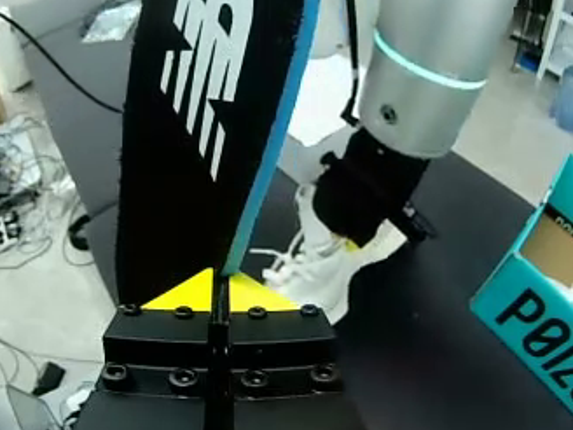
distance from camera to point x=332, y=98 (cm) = 70.6
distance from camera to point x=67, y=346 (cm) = 122.1
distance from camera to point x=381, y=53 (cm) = 24.8
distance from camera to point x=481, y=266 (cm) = 57.7
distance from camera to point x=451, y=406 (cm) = 44.1
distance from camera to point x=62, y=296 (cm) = 135.7
